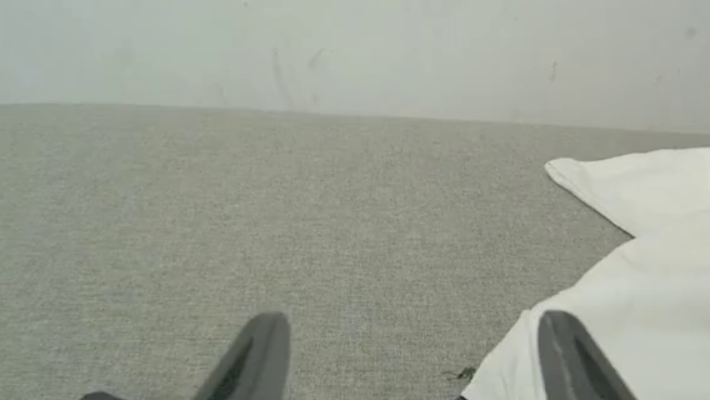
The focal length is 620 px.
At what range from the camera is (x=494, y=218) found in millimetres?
310

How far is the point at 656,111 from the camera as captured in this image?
600mm

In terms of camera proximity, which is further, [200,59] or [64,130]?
[200,59]

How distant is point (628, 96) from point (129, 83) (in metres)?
0.488

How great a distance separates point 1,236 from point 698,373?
0.313 m

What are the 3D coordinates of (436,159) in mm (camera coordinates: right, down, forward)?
(50, -25, 380)

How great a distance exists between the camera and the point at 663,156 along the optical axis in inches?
13.54

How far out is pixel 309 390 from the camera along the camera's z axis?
0.217 meters

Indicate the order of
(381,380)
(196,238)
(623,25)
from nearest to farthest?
(381,380) < (196,238) < (623,25)

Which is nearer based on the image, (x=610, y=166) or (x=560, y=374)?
(x=560, y=374)

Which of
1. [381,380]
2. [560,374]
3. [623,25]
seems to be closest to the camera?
[560,374]

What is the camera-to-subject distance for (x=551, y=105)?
60.7 centimetres

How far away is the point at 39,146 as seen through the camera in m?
0.408

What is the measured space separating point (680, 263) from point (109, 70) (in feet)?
1.816

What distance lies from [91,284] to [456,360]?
15.8cm

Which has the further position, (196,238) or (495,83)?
(495,83)

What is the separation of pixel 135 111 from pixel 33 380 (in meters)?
0.271

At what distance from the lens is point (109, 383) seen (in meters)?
0.226

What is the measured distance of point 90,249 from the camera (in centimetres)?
29.7

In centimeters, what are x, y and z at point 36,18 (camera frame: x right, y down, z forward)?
(-28.9, -16.5, 60.9)

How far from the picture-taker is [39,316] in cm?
25.8

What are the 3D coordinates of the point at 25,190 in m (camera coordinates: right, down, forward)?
(-0.175, -0.004, 0.352)

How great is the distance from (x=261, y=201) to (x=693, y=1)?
458 millimetres
